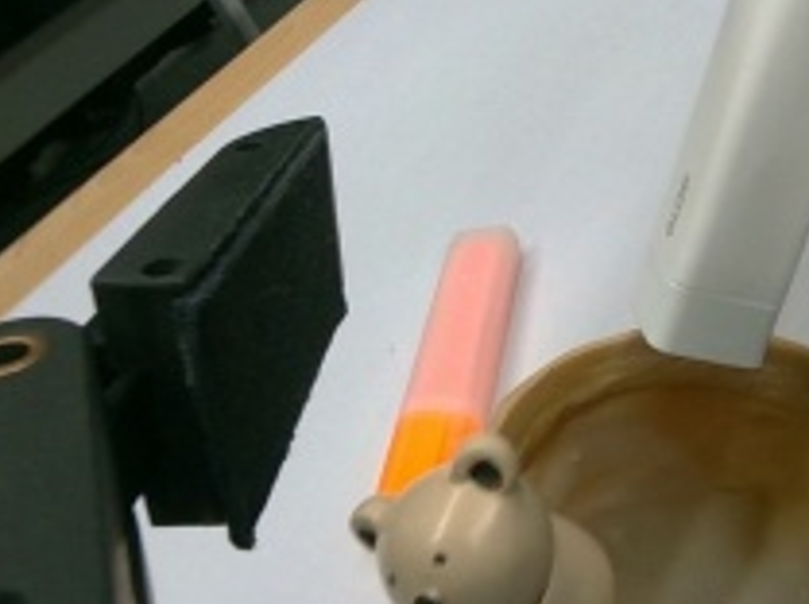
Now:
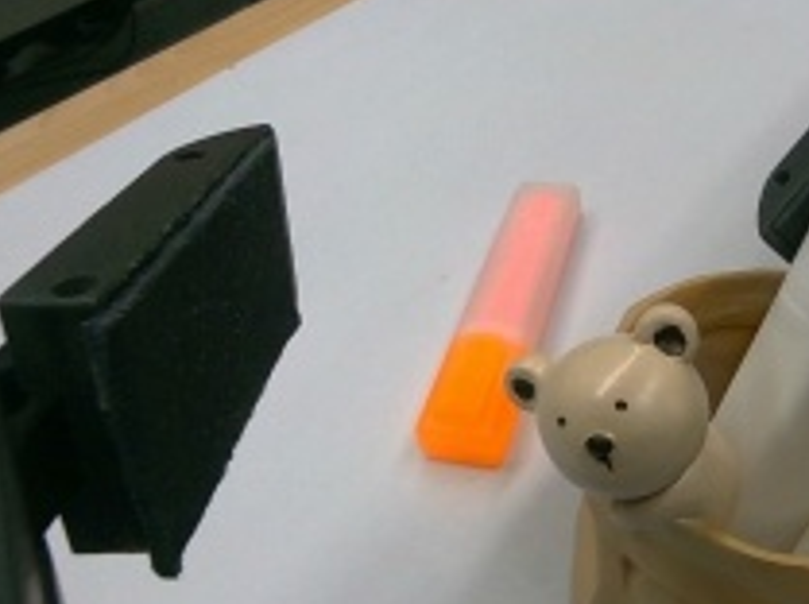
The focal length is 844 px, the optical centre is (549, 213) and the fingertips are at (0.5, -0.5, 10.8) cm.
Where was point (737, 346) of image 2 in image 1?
[636, 407]
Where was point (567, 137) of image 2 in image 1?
[503, 168]
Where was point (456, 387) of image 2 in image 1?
[402, 473]
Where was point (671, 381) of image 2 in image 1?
[494, 518]
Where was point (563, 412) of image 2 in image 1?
[392, 568]
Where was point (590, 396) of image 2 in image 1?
[415, 550]
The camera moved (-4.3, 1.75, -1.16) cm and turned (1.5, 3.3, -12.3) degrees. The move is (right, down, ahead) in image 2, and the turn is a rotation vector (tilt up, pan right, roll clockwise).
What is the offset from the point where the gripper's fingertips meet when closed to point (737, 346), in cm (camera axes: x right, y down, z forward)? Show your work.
Match in image 1: (636, 407)
Lens distortion: small
With the camera's turn undone = (636, 407) rotated by (-1.5, -3.3, 12.3) degrees = (542, 439)
Shift in x = 542 - 737 = -195 px
Pixels from centre = 542 - 549 = -7 px
Depth = (focal length * move right - pixels from centre * move ahead) / shift = (844 * (-4.3) - (-7) * (-1.16)) / (-195) = (-3629.2 - 8.12) / (-195) = -3637.32 / (-195) = 18.7 cm
Right of the camera = (x - centre x) * depth / focal length = (737 - 549) * 18.7 / 844 = 4.2 cm
Down from the camera = (y - centre y) * depth / focal length = (346 - 213) * 18.7 / 844 = 2.9 cm
Offset = (right, down, depth) - fingertips = (4.2, 2.9, 18.7) - (0.5, -0.5, 10.8) = (3.7, 3.4, 7.9) cm
Between the fingers? no
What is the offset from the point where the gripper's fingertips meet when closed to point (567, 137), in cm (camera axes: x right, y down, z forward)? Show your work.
Match in image 1: (503, 168)
Lens distortion: small
With the camera's turn undone = (503, 168) rotated by (-1.5, -3.3, 12.3) degrees = (463, 176)
Shift in x = 463 - 567 = -104 px
Pixels from centre = 463 - 549 = -86 px
Depth = (focal length * move right - pixels from centre * move ahead) / shift = (844 * (-4.3) - (-86) * (-1.16)) / (-104) = (-3629.2 - 99.76) / (-104) = -3728.96 / (-104) = 35.9 cm
Right of the camera = (x - centre x) * depth / focal length = (567 - 549) * 35.9 / 844 = 0.8 cm
Down from the camera = (y - centre y) * depth / focal length = (137 - 213) * 35.9 / 844 = -3.2 cm
Offset = (right, down, depth) - fingertips = (0.8, -3.2, 35.9) - (0.5, -0.5, 10.8) = (0.3, -2.7, 25.1) cm
Between the fingers? no
